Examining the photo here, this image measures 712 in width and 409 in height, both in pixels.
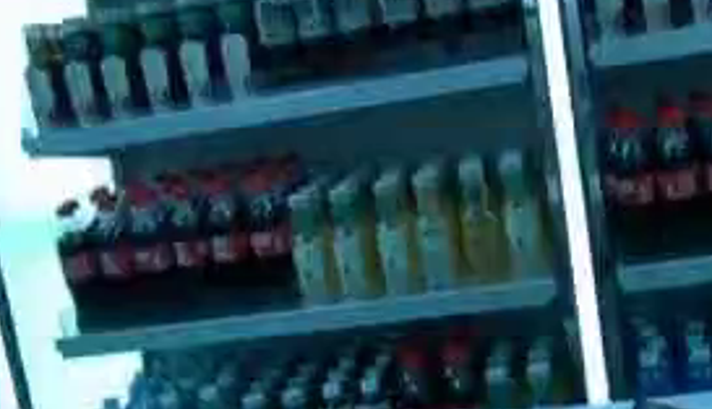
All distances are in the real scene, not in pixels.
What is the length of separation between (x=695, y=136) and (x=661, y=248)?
0.19 meters

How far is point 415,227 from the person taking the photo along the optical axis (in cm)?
142.9

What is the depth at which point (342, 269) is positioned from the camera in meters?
1.45

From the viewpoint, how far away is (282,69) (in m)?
1.52

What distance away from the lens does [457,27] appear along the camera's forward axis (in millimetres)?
1429

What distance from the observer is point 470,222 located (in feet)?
4.61

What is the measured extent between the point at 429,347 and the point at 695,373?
1.496ft

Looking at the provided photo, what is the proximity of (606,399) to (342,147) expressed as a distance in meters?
0.77

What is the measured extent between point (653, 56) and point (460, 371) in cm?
59.3

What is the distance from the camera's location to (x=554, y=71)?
1.22 m

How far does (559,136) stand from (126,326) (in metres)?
0.80

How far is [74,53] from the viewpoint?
1.57 meters

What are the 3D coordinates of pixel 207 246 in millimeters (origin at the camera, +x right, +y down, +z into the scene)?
(-250, 73, 1516)

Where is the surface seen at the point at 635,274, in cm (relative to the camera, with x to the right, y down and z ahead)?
(42.9, 10.8, 128.7)

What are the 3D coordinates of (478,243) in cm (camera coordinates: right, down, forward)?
(20.3, 6.5, 140.5)

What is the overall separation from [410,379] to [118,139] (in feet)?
2.12

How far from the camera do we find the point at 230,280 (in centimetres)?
155.2

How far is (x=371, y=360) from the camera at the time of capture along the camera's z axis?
5.259ft
